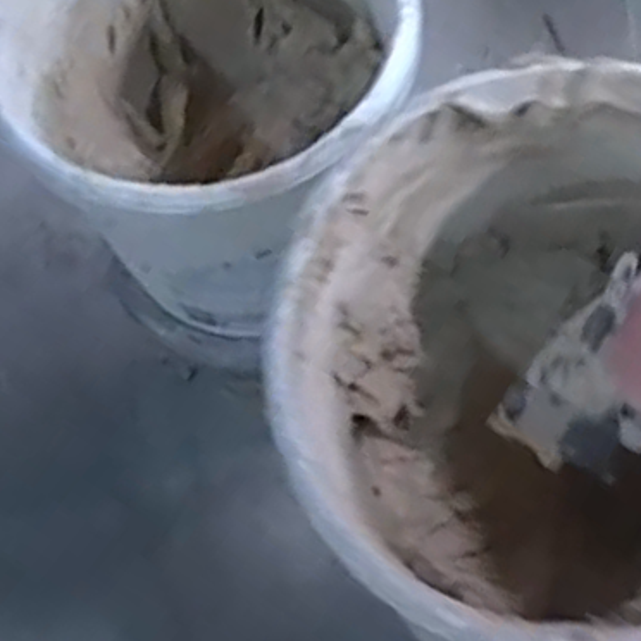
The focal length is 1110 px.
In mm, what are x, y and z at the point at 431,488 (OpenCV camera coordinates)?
(76, 111, 766)

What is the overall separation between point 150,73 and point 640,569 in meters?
0.582

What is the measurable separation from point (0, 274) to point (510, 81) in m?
0.973

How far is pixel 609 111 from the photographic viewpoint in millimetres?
609

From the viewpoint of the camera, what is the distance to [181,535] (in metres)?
1.342

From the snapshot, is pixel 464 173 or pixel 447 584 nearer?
pixel 464 173

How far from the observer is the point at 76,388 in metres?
1.393

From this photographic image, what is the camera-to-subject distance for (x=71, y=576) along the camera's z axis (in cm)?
129.0

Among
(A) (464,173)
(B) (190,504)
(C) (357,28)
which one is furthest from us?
(B) (190,504)

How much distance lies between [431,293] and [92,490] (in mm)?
691

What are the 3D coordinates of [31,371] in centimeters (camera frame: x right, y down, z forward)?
(-34.4, 5.7, 139.6)

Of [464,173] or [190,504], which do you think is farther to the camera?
[190,504]

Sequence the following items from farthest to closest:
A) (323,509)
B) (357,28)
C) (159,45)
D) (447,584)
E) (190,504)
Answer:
(190,504), (159,45), (357,28), (447,584), (323,509)

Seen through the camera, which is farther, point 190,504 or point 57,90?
point 190,504

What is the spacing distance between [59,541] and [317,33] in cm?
67.8

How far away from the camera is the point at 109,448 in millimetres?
1374

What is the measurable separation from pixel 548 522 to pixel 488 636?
0.274 m

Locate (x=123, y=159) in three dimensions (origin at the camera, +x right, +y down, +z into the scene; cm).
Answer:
(-16.7, -13.8, 95.9)

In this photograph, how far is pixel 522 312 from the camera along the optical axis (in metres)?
0.798

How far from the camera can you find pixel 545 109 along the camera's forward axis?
61.0cm

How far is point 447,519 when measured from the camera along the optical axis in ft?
2.501

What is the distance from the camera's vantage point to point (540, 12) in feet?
4.848

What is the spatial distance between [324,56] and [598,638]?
1.860 ft
